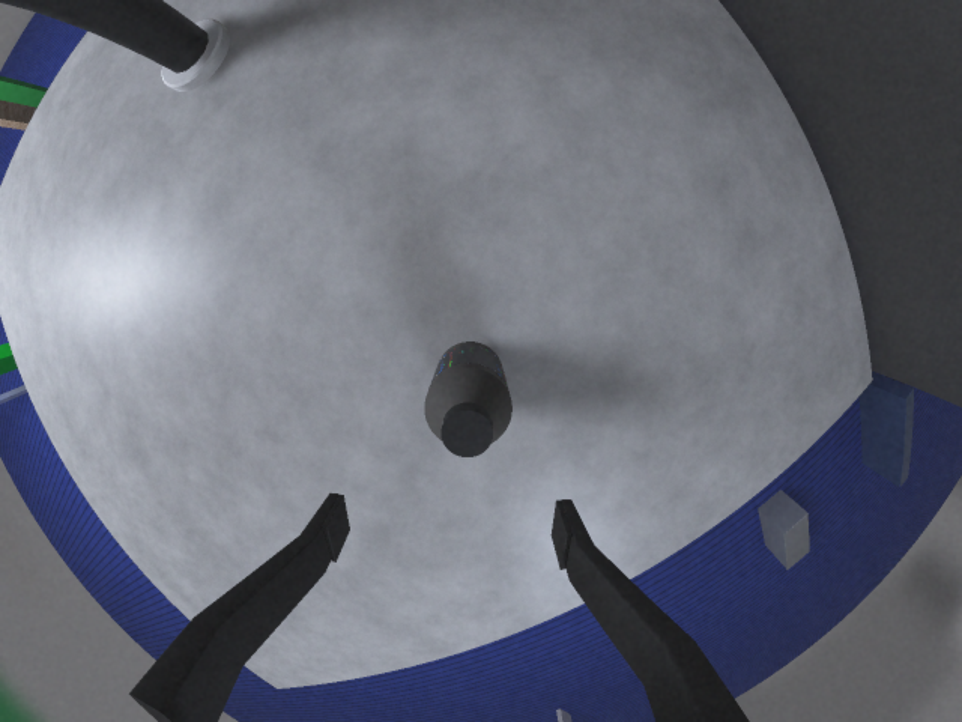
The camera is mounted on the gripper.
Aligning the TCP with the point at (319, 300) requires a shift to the left.
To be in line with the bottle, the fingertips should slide 7 mm right.
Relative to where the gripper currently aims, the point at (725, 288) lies 257 mm right and 91 mm up.
